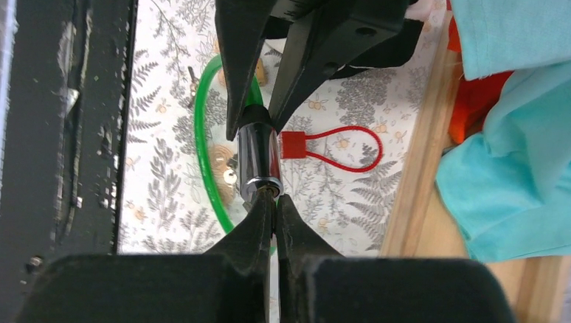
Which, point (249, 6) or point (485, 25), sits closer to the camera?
point (249, 6)

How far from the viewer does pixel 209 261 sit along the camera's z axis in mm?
34

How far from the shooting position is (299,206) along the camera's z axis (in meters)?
0.407

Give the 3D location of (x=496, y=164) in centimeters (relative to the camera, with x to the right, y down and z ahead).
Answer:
(28.2, 0.5, 43.0)

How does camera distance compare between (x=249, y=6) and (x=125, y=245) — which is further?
(x=125, y=245)

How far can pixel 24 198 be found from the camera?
0.342 m

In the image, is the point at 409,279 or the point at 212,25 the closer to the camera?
the point at 409,279

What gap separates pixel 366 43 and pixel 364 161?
0.314m

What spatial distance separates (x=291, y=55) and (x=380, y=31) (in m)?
0.066

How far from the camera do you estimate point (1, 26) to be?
13.62 inches

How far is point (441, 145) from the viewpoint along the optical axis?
392 mm

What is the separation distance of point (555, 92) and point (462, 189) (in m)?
0.184

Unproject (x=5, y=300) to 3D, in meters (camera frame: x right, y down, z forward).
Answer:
(-0.303, 0.150, 0.333)

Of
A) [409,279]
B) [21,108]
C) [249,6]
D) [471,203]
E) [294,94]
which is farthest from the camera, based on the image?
[471,203]

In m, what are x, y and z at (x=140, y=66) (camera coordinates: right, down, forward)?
(-0.174, -0.114, 0.377)

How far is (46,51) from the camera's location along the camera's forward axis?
353mm

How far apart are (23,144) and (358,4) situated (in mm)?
398

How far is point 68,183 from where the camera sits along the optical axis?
0.354 m

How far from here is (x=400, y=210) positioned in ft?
1.345

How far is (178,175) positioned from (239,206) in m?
0.083

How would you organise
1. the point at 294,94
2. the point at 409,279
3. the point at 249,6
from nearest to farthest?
the point at 409,279 < the point at 249,6 < the point at 294,94

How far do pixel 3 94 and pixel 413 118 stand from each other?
1.646 feet

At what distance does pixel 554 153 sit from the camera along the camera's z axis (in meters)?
0.304
